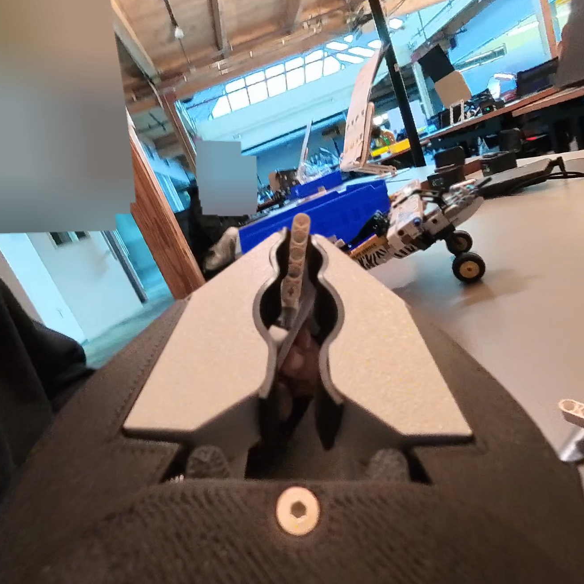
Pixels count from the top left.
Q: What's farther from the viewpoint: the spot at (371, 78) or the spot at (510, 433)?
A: spot at (371, 78)
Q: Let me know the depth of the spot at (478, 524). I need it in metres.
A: 0.051
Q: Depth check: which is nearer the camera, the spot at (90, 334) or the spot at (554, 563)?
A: spot at (554, 563)
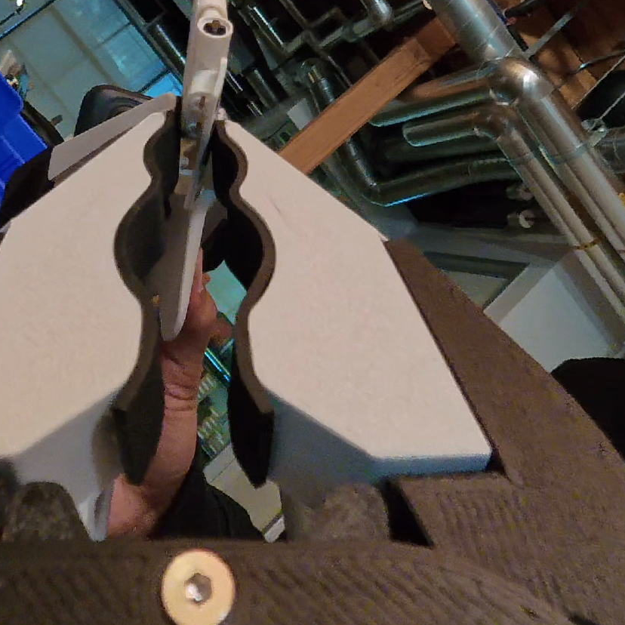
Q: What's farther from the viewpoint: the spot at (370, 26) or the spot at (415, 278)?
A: spot at (370, 26)
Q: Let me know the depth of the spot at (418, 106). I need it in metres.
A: 3.127
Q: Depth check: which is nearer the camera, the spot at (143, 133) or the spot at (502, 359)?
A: spot at (502, 359)
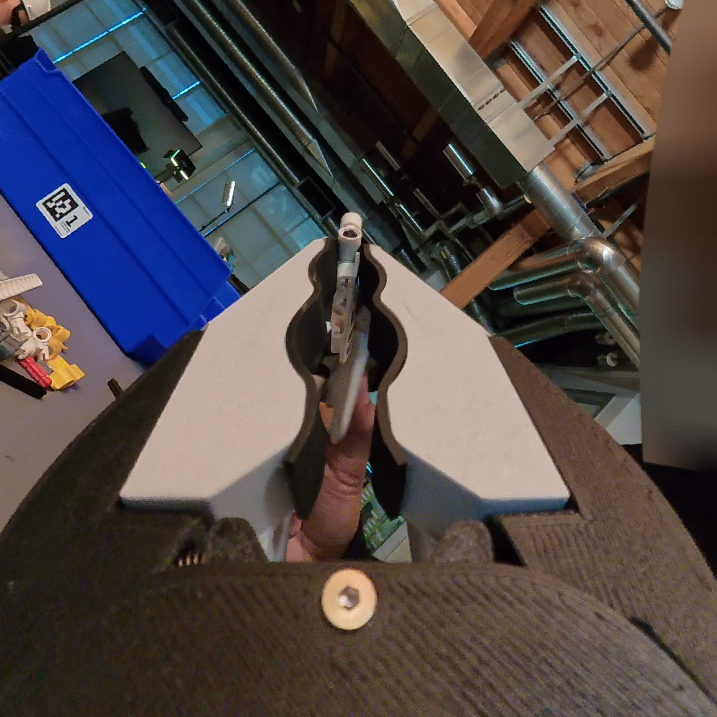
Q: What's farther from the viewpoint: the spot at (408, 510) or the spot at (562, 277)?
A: spot at (562, 277)
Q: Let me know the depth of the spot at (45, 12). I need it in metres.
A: 1.860
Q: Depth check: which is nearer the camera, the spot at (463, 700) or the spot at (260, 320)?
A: spot at (463, 700)
